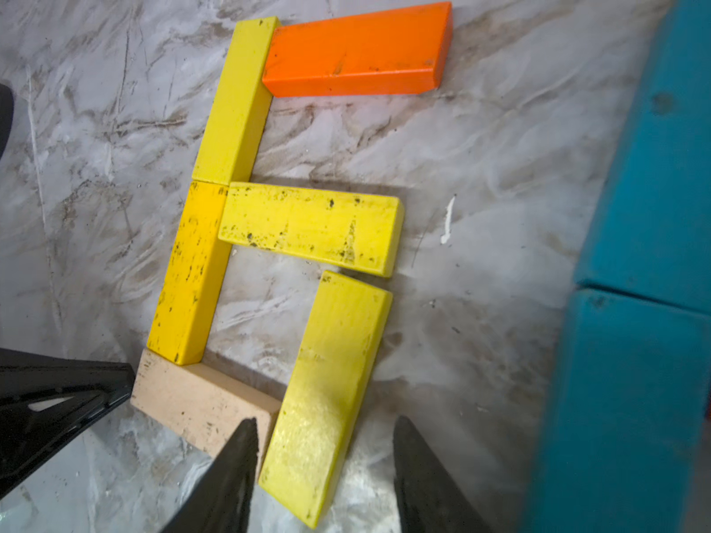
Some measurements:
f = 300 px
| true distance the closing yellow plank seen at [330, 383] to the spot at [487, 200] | 9.1 cm. |
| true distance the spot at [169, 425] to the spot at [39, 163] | 28.3 cm. |
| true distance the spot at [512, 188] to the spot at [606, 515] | 9.7 cm. |
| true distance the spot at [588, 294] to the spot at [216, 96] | 18.8 cm. |
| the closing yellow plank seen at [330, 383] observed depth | 11.9 cm. |
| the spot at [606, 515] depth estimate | 8.8 cm. |
